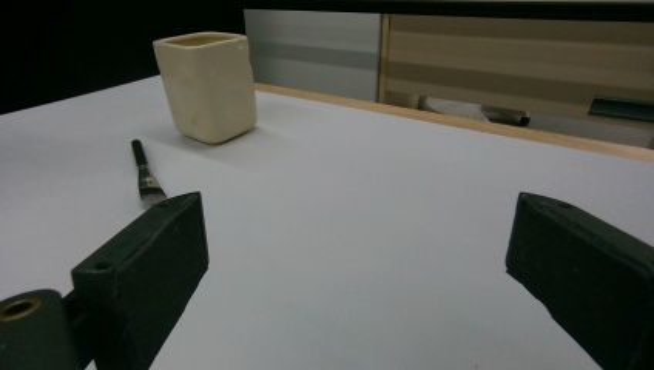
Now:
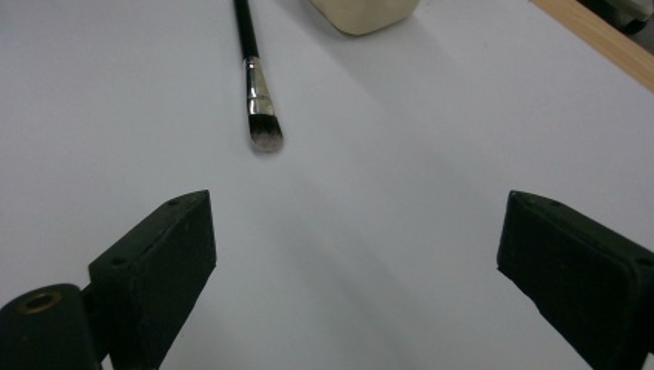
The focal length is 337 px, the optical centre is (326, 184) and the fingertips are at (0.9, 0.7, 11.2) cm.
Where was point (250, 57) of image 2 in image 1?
[142, 164]
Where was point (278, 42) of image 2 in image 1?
[163, 158]
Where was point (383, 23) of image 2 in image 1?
[235, 131]
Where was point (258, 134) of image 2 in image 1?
[145, 196]
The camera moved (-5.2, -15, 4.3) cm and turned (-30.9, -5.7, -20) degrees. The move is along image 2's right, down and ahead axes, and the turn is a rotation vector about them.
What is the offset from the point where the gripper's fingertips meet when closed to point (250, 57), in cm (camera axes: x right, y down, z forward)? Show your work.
Same point in image 1: (142, 164)
Lens distortion: small
With the camera's turn undone = (142, 164) rotated by (30.9, 5.7, 20) degrees = (199, -112)
Disparity in y = -112 − 57 = -169 px
Pixels from centre = -112 − 184 = -296 px
Depth = (focal length × move down − pixels from centre × move ahead) ÷ disparity = (337 × (-15) − (-296) × 4.3) ÷ (-169) = (-5055 − (-1272.8)) ÷ (-169) = -3782.2 ÷ (-169) = 22.4 cm
Right of the camera = (x − centre x) × depth ÷ focal length = (250 − 326) × 22.4 ÷ 337 = -5.1 cm
Down from the camera = (y − centre y) × depth ÷ focal length = (57 − 184) × 22.4 ÷ 337 = -8.4 cm
From the fingertips = (right, down, depth) − fingertips = (-5.1, -8.4, 22.4) − (0.9, 0.7, 11.2) = (-6.0, -9.1, 11.2) cm
Between the fingers? no
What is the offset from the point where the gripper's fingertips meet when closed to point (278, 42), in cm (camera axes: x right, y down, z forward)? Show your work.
Same point in image 1: (163, 158)
Lens distortion: small
With the camera's turn undone = (163, 158) rotated by (30.9, 5.7, 20) degrees = (224, -112)
Disparity in y = -112 − 42 = -154 px
Pixels from centre = -112 − 184 = -296 px
Depth = (focal length × move down − pixels from centre × move ahead) ÷ disparity = (337 × (-15) − (-296) × 4.3) ÷ (-154) = (-5055 − (-1272.8)) ÷ (-154) = -3782.2 ÷ (-154) = 24.6 cm
Right of the camera = (x − centre x) × depth ÷ focal length = (278 − 326) × 24.6 ÷ 337 = -3.5 cm
Down from the camera = (y − centre y) × depth ÷ focal length = (42 − 184) × 24.6 ÷ 337 = -10.4 cm
From the fingertips = (right, down, depth) − fingertips = (-3.5, -10.4, 24.6) − (0.9, 0.7, 11.2) = (-4.4, -11.1, 13.4) cm
Between the fingers? no
